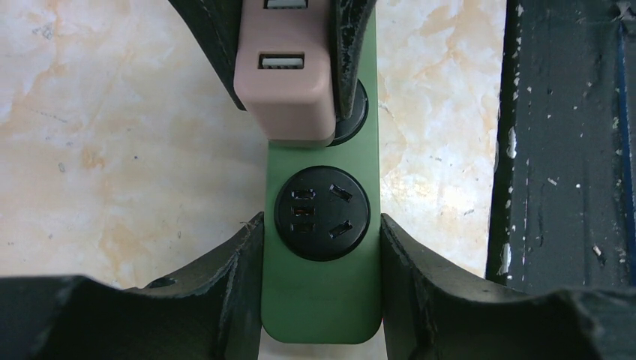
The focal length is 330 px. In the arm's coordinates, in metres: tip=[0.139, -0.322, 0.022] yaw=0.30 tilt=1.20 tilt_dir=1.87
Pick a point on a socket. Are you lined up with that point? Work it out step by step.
Socket: pixel (321, 220)
Where the gripper would land if lowered straight down: (323, 222)
Gap right in the image ≈ -0.001 m
Gap up in the image ≈ -0.005 m
Image right, in the arm's axes = (cos(yaw), sin(yaw)) = (cos(0.30), sin(0.30)) = (0.955, 0.296)
Image up, in the arm's axes = (-sin(yaw), cos(yaw)) = (-0.296, 0.955)
Move = gap right × image right + gap up × image up = -0.001 × (0.955, 0.296) + (-0.005) × (-0.296, 0.955) = (0.001, -0.005) m
Target = tip + move = (0.139, -0.322) + (0.001, -0.005) = (0.140, -0.327) m
Length of the move = √(0.001² + (-0.005)²) = 0.005 m
Lined up (within 0.02 m)? 0.005 < 0.02, so yes
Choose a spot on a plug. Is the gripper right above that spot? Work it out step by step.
Plug: pixel (283, 89)
Where the gripper would land if lowered straight down: (323, 222)
Gap right in the image ≈ -0.011 m
Gap up in the image ≈ 0.020 m
Image right, in the arm's axes = (cos(yaw), sin(yaw)) = (cos(0.30), sin(0.30)) = (0.955, 0.296)
Image up, in the arm's axes = (-sin(yaw), cos(yaw)) = (-0.296, 0.955)
Move = gap right × image right + gap up × image up = -0.011 × (0.955, 0.296) + 0.020 × (-0.296, 0.955) = (-0.016, 0.016) m
Target = tip + move = (0.139, -0.322) + (-0.016, 0.016) = (0.123, -0.306) m
Length of the move = √((-0.016)² + 0.016²) = 0.023 m
Lined up (within 0.02 m)? 0.023 ≥ 0.02, so no
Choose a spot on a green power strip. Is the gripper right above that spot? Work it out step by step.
Green power strip: pixel (321, 307)
Where the gripper would land if lowered straight down: (323, 222)
Gap right in the image ≈ 0.000 m
Gap up in the image ≈ -0.035 m
Image right, in the arm's axes = (cos(yaw), sin(yaw)) = (cos(0.30), sin(0.30)) = (0.955, 0.296)
Image up, in the arm's axes = (-sin(yaw), cos(yaw)) = (-0.296, 0.955)
Move = gap right × image right + gap up × image up = 0.000 × (0.955, 0.296) + (-0.035) × (-0.296, 0.955) = (0.010, -0.033) m
Target = tip + move = (0.139, -0.322) + (0.010, -0.033) = (0.149, -0.355) m
Length of the move = √(0.010² + (-0.033)²) = 0.034 m
Lined up (within 0.02 m)? 0.034 ≥ 0.02, so no
